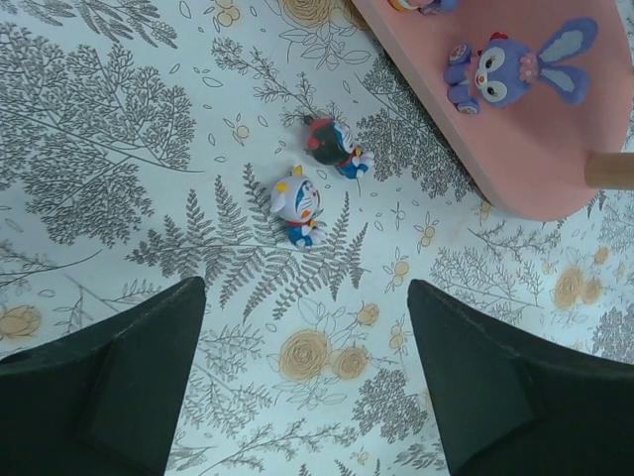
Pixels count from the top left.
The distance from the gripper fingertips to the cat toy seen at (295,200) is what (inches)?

3.4

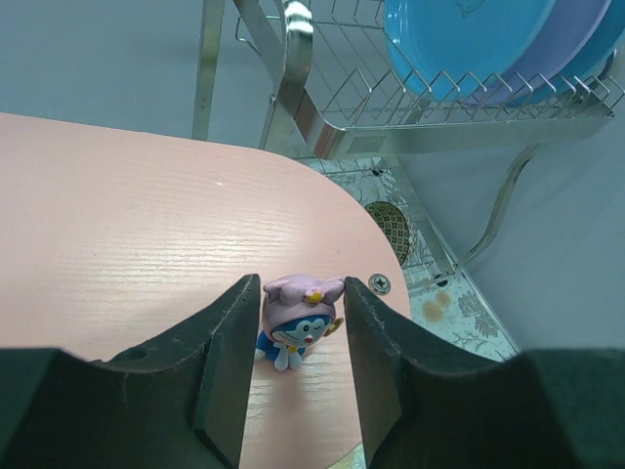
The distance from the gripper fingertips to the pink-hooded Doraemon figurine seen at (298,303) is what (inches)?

0.6

